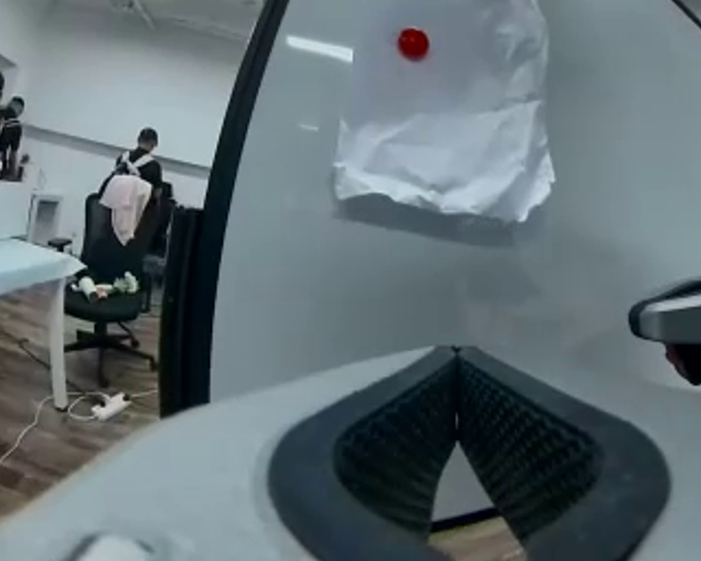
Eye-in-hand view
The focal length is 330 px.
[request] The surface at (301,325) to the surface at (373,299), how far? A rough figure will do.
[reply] approx. 7cm
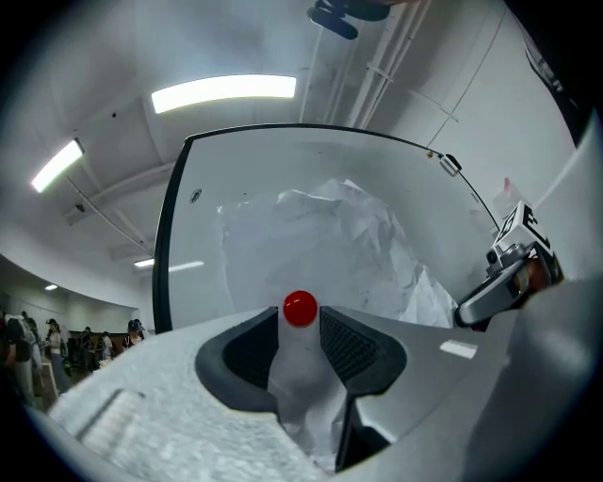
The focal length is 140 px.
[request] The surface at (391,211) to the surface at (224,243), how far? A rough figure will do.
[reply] approx. 25cm
